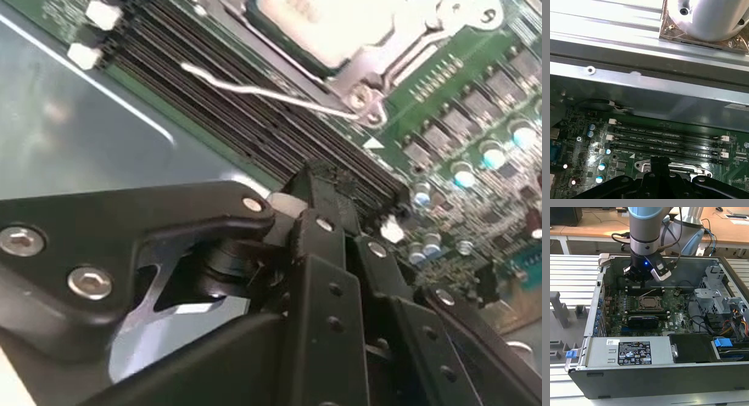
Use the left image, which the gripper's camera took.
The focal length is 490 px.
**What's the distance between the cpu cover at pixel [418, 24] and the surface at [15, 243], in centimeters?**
14.7 cm

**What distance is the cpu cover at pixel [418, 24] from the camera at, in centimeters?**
16.7 cm

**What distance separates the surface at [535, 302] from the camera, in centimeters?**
22.0 cm

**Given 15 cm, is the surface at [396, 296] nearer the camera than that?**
yes

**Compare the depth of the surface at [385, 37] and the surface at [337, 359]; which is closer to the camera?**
the surface at [337, 359]

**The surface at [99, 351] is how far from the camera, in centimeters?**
7.0 cm

